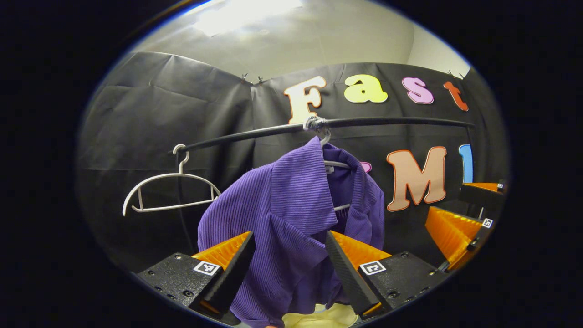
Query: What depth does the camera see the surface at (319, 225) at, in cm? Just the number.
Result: 16.2
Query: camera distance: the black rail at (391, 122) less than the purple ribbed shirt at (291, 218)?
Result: no
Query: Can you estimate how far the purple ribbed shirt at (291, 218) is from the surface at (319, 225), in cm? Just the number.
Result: 3.6
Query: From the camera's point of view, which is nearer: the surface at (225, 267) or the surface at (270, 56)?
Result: surface at (225, 267)
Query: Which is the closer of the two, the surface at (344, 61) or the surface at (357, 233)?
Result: surface at (357, 233)
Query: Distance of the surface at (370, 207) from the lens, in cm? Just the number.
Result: 24.8
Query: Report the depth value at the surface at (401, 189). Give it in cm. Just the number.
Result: 47.4
